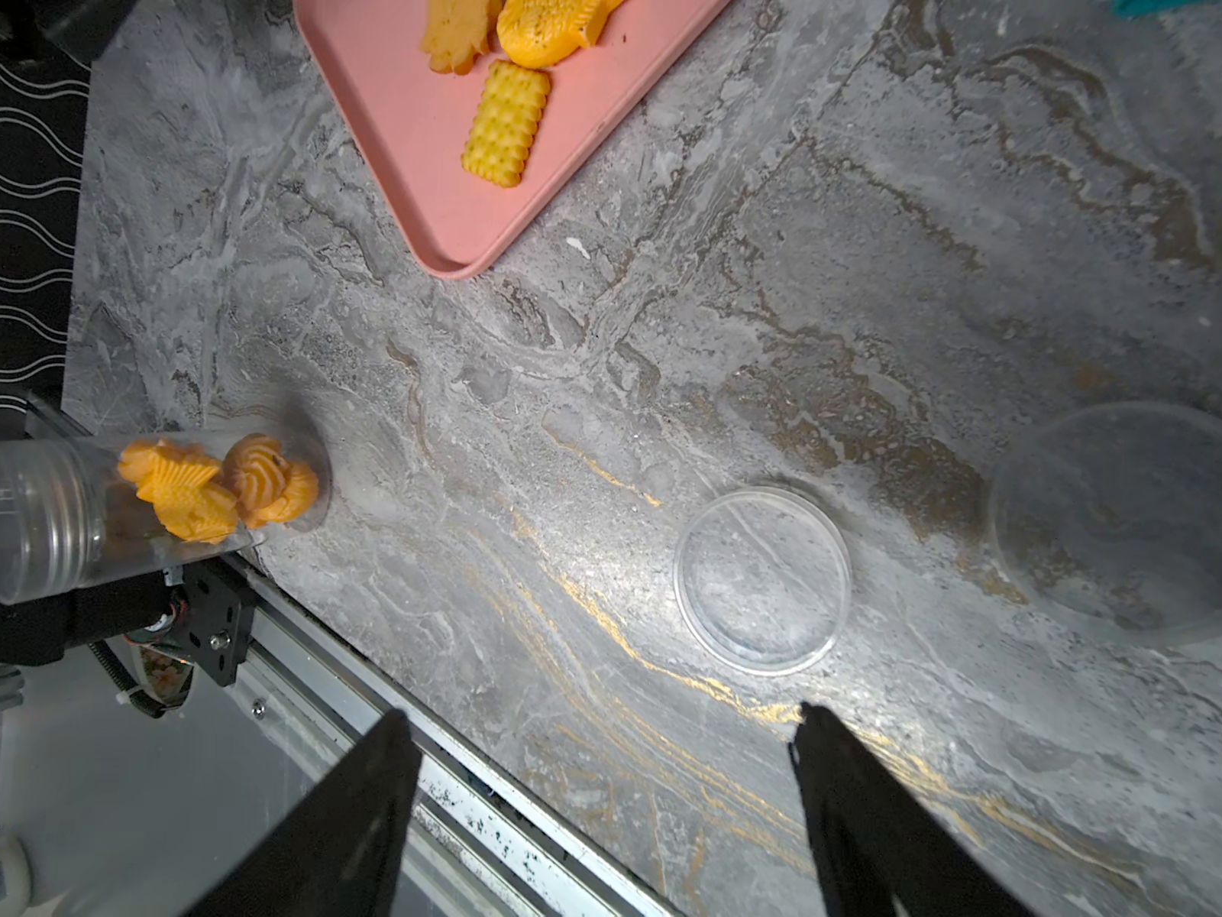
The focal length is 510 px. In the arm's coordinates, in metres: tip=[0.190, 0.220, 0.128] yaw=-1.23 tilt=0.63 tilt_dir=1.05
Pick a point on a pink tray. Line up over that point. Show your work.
Pink tray: pixel (405, 106)
Going straight down, the gripper lands at: (743, 587)
Gap right in the picture ≈ -0.176 m
Gap up in the picture ≈ 0.219 m
Picture right, in the arm's axes = (cos(yaw), sin(yaw)) = (cos(-1.23), sin(-1.23)) = (0.334, -0.942)
Picture up, in the arm's axes = (-sin(yaw), cos(yaw)) = (0.942, 0.334)
Move = gap right × picture right + gap up × picture up = -0.176 × (0.334, -0.942) + 0.219 × (0.942, 0.334) = (0.148, 0.239) m
New position = tip + move = (0.190, 0.220) + (0.148, 0.239) = (0.338, 0.459) m
Length of the move = √(0.148² + 0.239²) = 0.281 m
Lined up already (within 0.02 m)? 0.281 ≥ 0.02, so no
